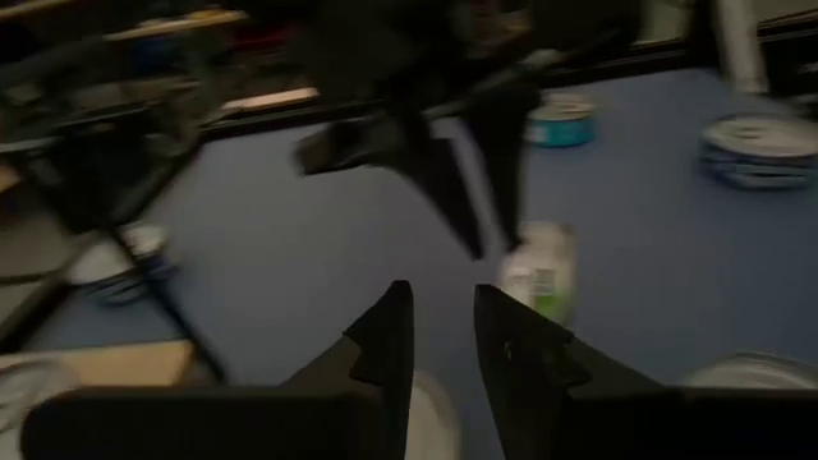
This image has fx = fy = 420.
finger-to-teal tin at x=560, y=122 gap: 389 mm
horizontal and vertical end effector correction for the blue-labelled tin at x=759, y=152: right: 275 mm, up: 3 mm
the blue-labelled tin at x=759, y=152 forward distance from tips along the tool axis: 244 mm
